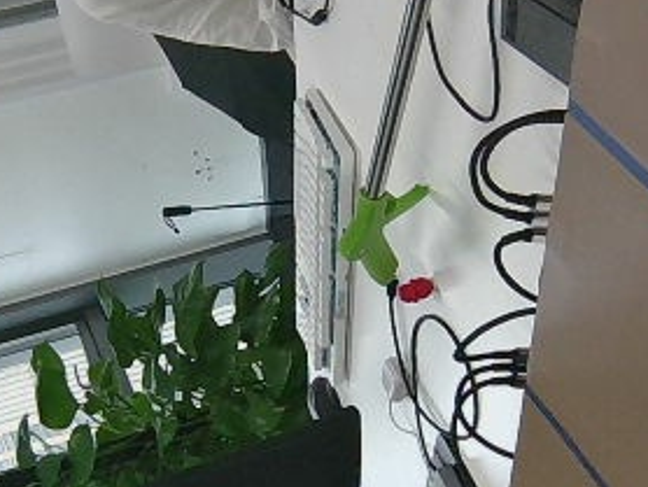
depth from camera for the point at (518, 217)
Approx. 31.7 inches
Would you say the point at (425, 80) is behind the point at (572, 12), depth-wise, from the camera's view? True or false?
True
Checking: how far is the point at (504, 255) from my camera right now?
Approx. 34.6 inches
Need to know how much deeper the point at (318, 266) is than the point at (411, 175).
Approx. 12.0 inches
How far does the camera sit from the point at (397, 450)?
Approx. 54.6 inches
